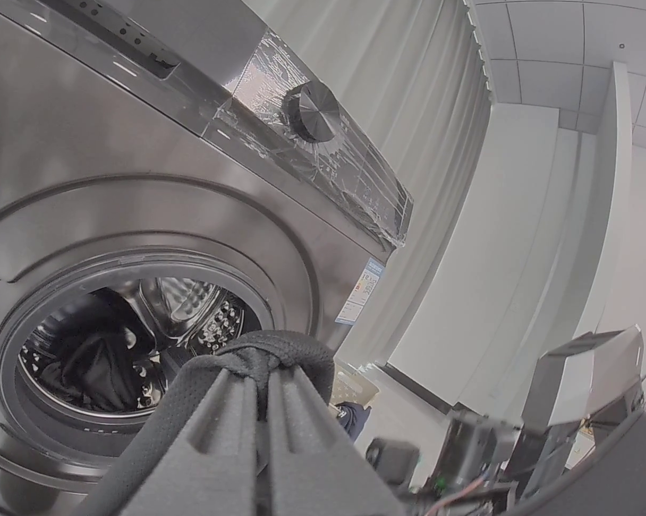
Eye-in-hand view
So how far away from us is the spot at x=430, y=416 in this picture? No need to be exact. Say it as you would aloud.
One hundred ninety-seven centimetres.
So how far away from us is the spot at x=464, y=289 in this picture? No need to be exact. Say it as you would aloud.
Two hundred thirty-three centimetres.
So how far away from us is the spot at x=474, y=336 in this picture? No need to be exact. Say it as you would aloud.
Two hundred twenty centimetres.
So how far away from us is the spot at x=454, y=41 in this picture? No need to be exact. Say it as you would aloud.
One hundred forty-nine centimetres.
So how far away from us is the spot at x=19, y=118 in this picture? No need to be exact. Say it as you would aloud.
Nine centimetres.
